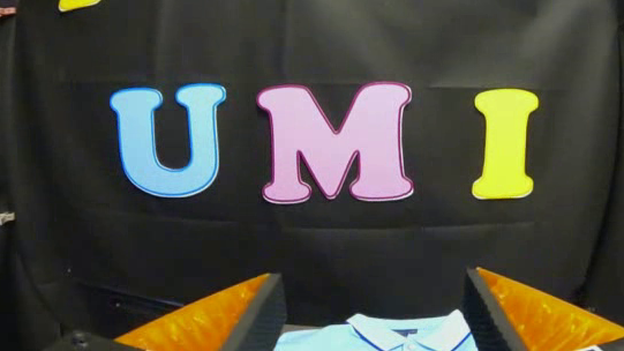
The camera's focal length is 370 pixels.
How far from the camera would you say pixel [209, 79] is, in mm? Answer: 858 mm
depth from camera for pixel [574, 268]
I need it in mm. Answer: 806 mm
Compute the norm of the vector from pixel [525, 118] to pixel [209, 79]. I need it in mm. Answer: 777 mm
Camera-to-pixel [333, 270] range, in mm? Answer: 899 mm
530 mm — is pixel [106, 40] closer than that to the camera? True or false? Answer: false
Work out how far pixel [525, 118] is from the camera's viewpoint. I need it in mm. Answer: 771 mm
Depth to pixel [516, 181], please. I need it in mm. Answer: 801 mm
